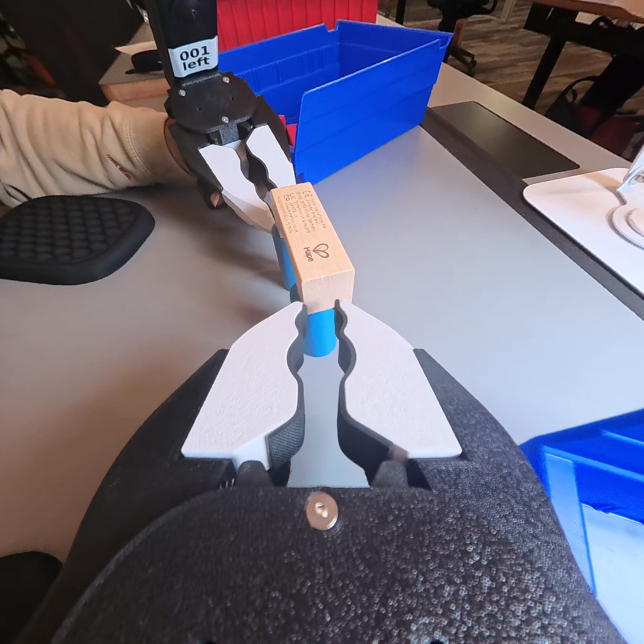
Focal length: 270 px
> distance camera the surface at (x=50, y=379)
Roughly 21.2 centimeters.
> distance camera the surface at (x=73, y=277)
Roughly 26.4 centimeters.
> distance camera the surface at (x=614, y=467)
Roughly 11.7 centimeters.
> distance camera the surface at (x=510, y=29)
Roughly 361.2 centimeters.
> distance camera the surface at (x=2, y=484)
Roughly 17.1 centimeters.
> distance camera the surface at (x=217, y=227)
Roughly 31.3 centimeters.
